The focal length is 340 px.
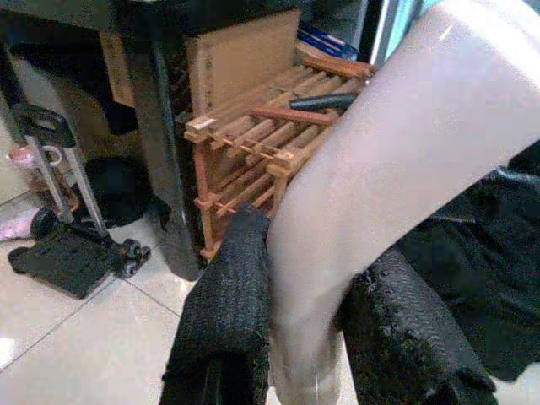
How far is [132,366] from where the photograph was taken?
730mm

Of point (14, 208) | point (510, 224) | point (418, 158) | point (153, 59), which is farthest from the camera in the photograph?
point (14, 208)

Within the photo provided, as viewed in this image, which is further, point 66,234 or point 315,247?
point 66,234

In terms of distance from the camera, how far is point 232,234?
7.3 centimetres

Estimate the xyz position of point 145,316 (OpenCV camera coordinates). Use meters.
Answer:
(-0.303, 0.287, 0.818)

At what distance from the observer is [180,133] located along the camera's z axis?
26.07 inches

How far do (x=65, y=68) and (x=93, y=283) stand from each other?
0.558 m

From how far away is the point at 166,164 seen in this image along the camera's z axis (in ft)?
2.268

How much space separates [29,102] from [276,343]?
1239 millimetres

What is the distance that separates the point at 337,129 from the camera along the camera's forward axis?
6.3cm

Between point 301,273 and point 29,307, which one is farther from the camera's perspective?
point 29,307

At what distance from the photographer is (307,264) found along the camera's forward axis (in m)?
0.068

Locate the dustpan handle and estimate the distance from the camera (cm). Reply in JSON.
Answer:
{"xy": [379, 170], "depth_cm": 5.8}

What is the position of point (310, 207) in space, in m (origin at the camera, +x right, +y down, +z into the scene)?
(0.007, 0.002, 0.063)

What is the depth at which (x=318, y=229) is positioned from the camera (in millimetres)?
64

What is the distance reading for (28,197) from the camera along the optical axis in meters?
1.133

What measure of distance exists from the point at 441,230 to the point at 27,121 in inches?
35.94

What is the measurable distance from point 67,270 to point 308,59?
33.67 inches
